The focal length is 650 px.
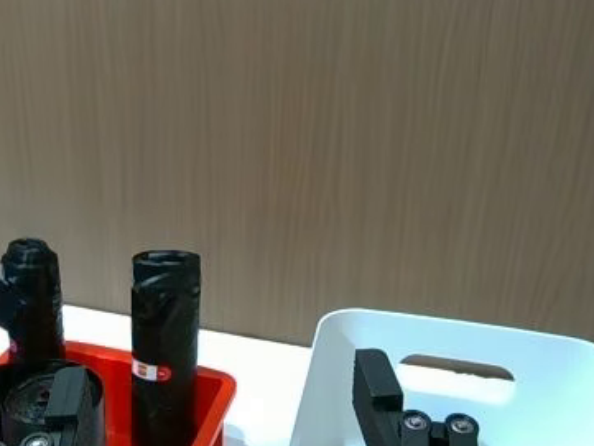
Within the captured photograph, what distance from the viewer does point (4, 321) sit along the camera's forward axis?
1.406ft

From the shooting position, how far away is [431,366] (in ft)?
2.060

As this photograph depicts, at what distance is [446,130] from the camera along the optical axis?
0.548 meters

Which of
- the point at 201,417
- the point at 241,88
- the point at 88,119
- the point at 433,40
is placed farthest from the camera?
the point at 88,119

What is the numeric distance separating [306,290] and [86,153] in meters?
0.252

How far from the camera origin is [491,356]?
0.474 m

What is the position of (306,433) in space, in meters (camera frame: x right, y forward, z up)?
(0.005, 0.410, -0.128)

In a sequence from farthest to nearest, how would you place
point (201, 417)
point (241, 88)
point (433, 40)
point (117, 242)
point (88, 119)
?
1. point (117, 242)
2. point (88, 119)
3. point (241, 88)
4. point (433, 40)
5. point (201, 417)

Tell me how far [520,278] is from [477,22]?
0.220 metres

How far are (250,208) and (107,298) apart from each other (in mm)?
195

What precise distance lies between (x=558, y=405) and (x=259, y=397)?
23.2 cm

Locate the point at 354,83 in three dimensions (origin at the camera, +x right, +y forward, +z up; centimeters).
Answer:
(4.7, 54.7, 11.8)

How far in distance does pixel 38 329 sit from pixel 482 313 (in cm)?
37.9

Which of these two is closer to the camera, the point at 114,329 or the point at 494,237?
the point at 494,237

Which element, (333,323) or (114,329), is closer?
(333,323)

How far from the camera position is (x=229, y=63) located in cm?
55.8

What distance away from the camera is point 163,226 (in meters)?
0.630

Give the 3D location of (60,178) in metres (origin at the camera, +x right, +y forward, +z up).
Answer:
(-0.240, 0.631, 0.045)

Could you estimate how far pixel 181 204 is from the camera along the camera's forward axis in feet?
2.026

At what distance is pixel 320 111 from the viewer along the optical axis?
561 mm

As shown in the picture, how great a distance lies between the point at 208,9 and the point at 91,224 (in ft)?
0.822

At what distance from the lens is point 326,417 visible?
1.550 feet

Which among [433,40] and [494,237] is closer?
[433,40]
